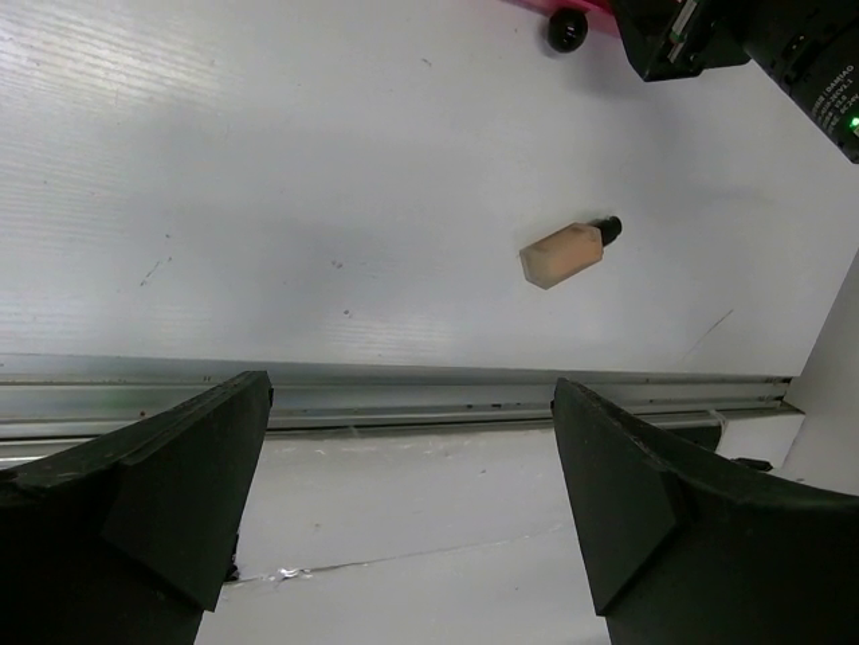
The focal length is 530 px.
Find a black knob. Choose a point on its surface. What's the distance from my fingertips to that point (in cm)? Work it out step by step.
Where the fingertips would meet: at (408, 386), depth ≈ 14.9 cm
Black knob: at (568, 23), depth ≈ 38.1 cm
Forward = object depth − fingertip depth = 38.1 − 14.9 = 23.2 cm
Right of the fingertips ≈ 10.7 cm
Down from the fingertips ≈ -23.8 cm
Total distance = √(forward² + right² + down²) = √(23.2² + 10.7² + (-23.8)²) = 34.9 cm
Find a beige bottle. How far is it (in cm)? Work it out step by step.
Pixel: (571, 249)
Edges: (563, 229), (583, 269)
Size in the image = √((583 − 563)² + (269 − 229)²) = 45 px
Real size ≈ 4.1 cm
Depth = focal length × real size ÷ size in the image = 530 × 4.1 ÷ 45 = 48.3 cm
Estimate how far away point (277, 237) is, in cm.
37.7
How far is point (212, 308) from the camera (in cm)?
37.6
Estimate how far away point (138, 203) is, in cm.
33.3
